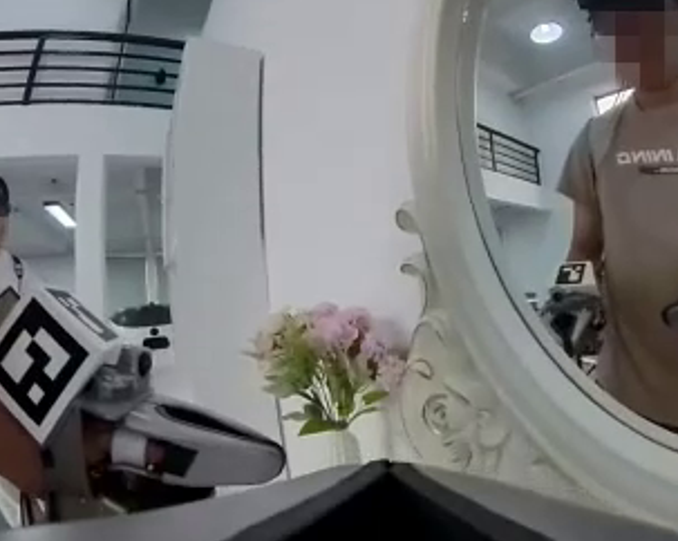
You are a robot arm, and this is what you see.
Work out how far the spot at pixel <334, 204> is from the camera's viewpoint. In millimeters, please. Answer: Approx. 591mm.
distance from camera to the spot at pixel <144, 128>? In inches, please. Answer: Approx. 119.4in.
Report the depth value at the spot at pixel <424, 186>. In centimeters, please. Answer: Approx. 33.4cm.
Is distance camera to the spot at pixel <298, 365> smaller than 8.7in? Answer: Nope.
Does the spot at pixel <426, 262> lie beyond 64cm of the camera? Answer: Nope.
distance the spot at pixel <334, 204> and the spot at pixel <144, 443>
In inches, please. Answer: Approx. 19.0in.
